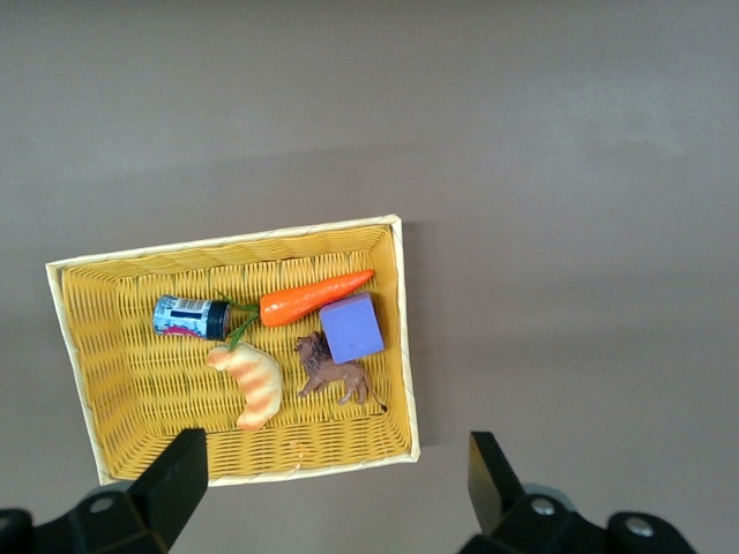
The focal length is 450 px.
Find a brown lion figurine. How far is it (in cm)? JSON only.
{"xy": [321, 369], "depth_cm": 53.2}
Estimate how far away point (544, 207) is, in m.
0.536
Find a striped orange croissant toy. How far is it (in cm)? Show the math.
Pixel: (255, 369)
Opposite edges: (235, 348), (268, 418)
Span in the image = √((268 - 235)² + (418 - 348)²) = 77 px
Actual span ≈ 9.4 cm
Depth = focal length × actual span / span in the image = 450 × 9.4 / 77 = 54.9 cm
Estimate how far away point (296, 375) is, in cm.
56.5
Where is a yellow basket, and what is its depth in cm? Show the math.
Pixel: (147, 387)
Opposite edges: (76, 381), (406, 338)
Span in the image = √((406 - 76)² + (381 - 338)²) = 333 px
Actual span ≈ 37.9 cm
Depth = focal length × actual span / span in the image = 450 × 37.9 / 333 = 51.2 cm
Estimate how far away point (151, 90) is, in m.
0.511
